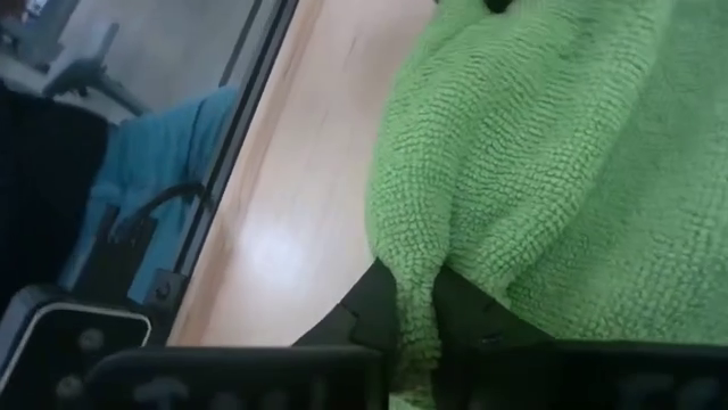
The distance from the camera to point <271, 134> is 7 inches.
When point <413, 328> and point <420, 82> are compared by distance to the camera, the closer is point <413, 328>.
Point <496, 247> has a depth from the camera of 4 inches.
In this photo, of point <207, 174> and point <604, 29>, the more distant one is point <207, 174>.
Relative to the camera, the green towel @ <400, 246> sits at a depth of 4 inches.
